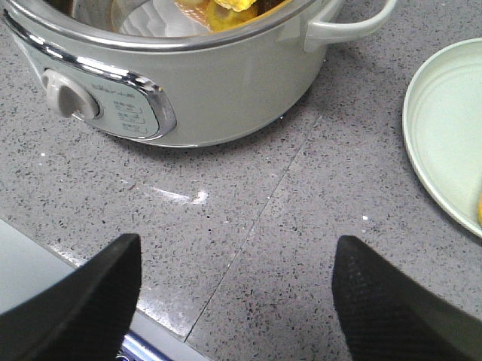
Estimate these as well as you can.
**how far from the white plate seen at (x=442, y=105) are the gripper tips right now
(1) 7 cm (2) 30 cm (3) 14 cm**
2

